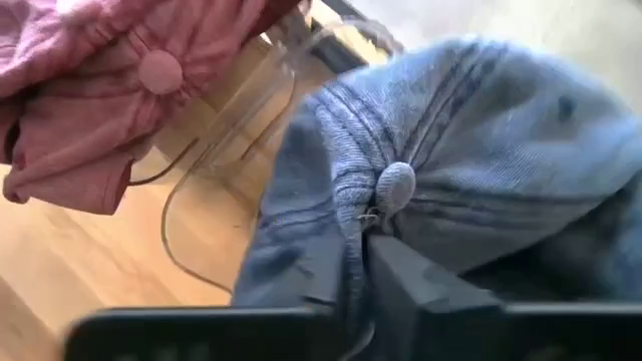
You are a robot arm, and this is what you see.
From the image, the width of the top button seen at x=158, y=69 is estimated at 0.018 meters.
The top button seen at x=158, y=69 appears at a camera distance of 0.137 meters.
